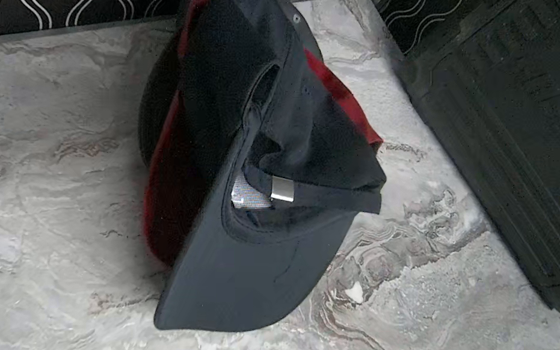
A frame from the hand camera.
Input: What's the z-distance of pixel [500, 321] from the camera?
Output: 48.4 cm.
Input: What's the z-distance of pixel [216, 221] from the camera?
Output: 20.9 cm.
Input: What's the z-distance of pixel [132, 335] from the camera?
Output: 26.0 cm.
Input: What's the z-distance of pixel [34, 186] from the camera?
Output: 26.6 cm.
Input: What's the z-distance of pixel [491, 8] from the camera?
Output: 47.3 cm.
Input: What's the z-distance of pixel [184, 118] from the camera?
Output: 24.6 cm.
